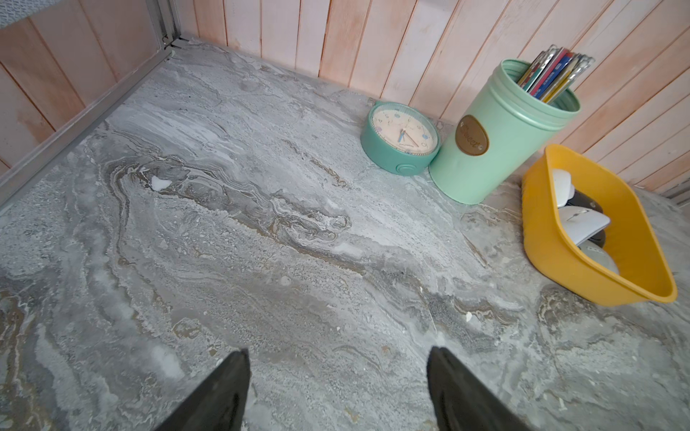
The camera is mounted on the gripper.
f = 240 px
If the white mouse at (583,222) were pushed a little toward the left edge of the frame, would it get farther from the centre?
Answer: no
Turn the image upside down: which of the white mouse or the green clock would now appear lower?
Answer: the green clock
Copying the photo's arrangement of the white mouse and the green clock onto a shelf, which side would the green clock occupy, right or left?
Answer: left
